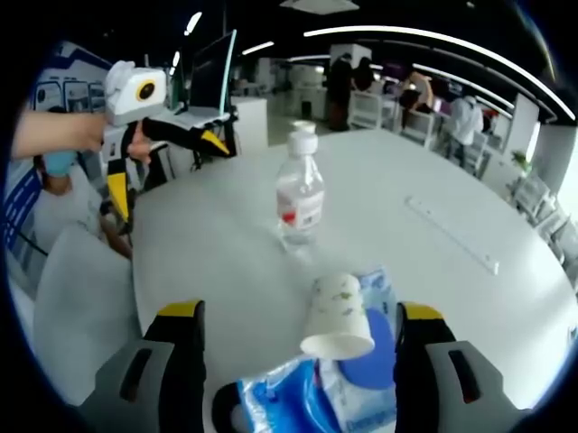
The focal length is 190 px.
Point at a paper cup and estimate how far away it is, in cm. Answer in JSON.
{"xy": [338, 334], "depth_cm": 13.4}
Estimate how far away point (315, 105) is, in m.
3.591
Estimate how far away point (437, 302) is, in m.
0.221
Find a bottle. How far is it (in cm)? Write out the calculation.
Pixel: (300, 180)
Edge pixels: (276, 188), (323, 188)
Size in pixels = 323 - 276 = 47 px
Physical size ~ 5.7 cm
Depth = focal length * physical size / size in pixels = 190 * 5.7 / 47 = 23.0 cm
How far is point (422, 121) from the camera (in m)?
1.761
